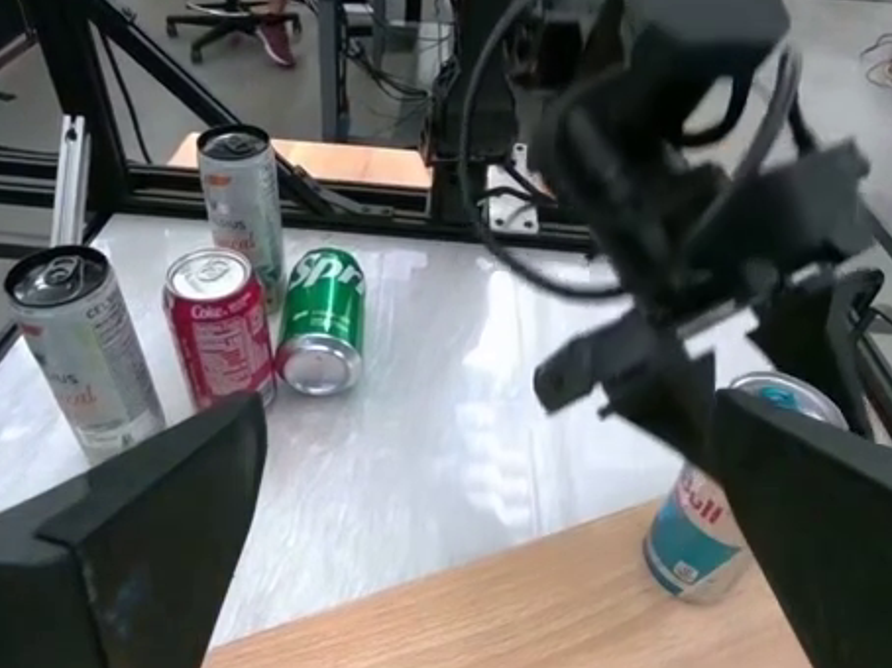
- Which edge of the image, right or left, is the lid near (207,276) closer to than the gripper is?
- Left.
- Reading the camera's view from left to right, is the gripper reached before the lid?
- No.
